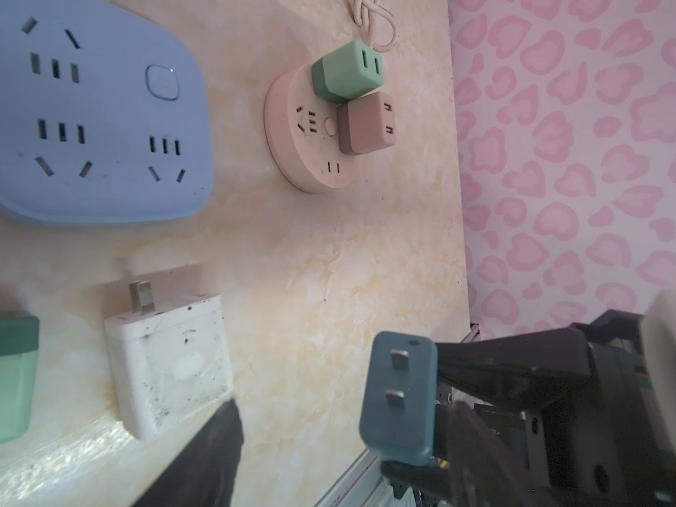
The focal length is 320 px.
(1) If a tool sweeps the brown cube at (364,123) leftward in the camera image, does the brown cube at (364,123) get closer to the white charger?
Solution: yes
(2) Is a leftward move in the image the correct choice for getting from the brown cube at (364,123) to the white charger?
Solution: yes
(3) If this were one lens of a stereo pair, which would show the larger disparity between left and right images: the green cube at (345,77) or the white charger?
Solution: the white charger
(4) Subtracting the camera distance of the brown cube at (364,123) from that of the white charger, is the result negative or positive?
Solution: negative
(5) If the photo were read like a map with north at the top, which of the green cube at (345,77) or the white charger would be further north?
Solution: the green cube
